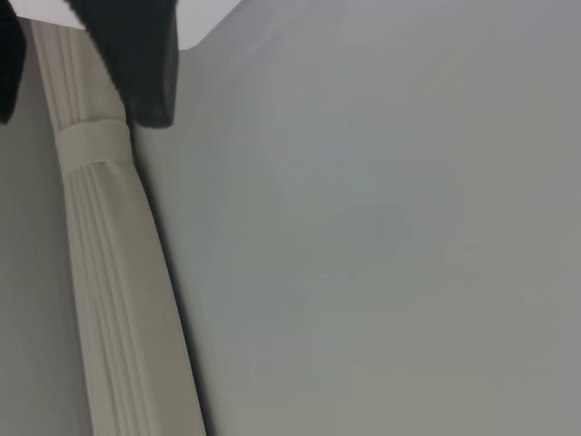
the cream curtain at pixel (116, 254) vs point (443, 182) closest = point (443, 182)
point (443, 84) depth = 503 mm
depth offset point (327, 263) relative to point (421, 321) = 87 mm
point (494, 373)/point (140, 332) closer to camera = point (494, 373)
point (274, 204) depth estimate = 660 mm
